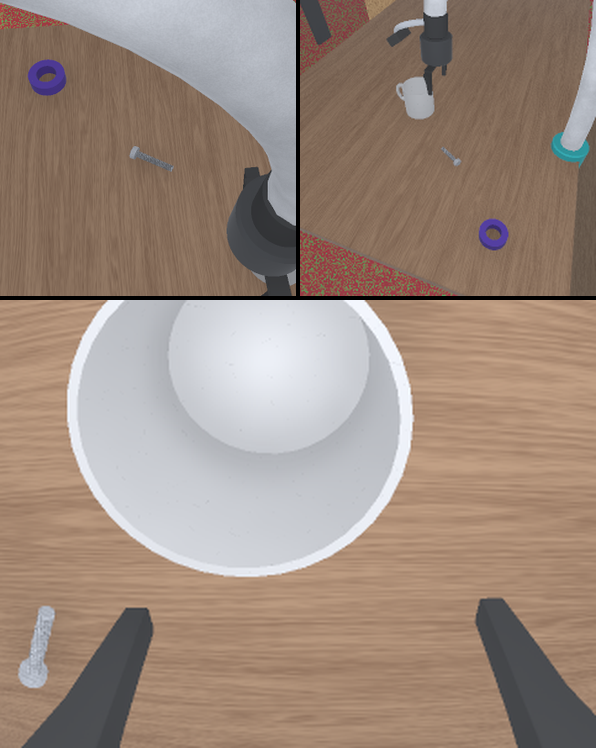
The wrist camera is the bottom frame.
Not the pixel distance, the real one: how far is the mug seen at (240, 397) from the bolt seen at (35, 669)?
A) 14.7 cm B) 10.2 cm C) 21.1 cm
C) 21.1 cm
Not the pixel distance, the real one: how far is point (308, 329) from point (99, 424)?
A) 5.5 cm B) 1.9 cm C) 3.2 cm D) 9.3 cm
D) 9.3 cm
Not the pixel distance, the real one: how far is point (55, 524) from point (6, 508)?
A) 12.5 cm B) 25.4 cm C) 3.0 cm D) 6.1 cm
C) 3.0 cm
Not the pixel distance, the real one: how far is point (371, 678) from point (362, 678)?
0.5 cm.
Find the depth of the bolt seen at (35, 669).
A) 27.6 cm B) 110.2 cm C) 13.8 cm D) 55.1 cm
A) 27.6 cm
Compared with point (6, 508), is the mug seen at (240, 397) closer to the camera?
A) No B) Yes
B) Yes
